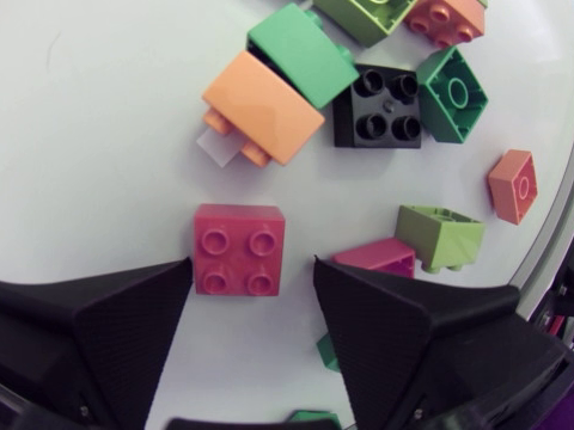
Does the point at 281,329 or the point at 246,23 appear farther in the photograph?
the point at 281,329

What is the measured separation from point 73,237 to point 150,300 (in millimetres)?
69

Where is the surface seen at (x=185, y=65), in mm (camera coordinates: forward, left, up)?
(90, 39, 59)

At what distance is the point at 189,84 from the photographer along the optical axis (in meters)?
0.092

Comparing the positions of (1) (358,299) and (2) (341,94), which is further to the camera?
(2) (341,94)

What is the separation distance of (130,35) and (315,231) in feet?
0.385

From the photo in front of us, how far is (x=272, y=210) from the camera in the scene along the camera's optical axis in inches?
4.09

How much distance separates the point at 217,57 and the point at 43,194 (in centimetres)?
10.3

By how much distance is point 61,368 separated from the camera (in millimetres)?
30

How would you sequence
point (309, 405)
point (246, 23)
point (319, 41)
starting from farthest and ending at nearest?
point (309, 405)
point (246, 23)
point (319, 41)

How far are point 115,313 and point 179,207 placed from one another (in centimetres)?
6.1

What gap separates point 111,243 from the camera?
0.335ft

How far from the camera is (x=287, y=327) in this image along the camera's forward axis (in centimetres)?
12.9

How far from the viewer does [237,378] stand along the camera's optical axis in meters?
0.134

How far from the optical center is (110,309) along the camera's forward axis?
48mm

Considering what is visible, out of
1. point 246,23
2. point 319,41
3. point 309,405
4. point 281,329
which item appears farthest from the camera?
point 309,405

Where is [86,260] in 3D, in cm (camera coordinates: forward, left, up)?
(10.2, 9.4, -2.4)

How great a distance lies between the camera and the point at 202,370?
129mm

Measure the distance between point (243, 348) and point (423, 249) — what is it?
0.325ft

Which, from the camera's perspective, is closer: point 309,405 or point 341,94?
point 341,94

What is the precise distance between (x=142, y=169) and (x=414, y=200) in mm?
124

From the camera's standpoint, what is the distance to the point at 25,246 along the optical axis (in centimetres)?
9.3

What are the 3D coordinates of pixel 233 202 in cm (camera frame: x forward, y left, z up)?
(10.8, 2.1, 0.5)
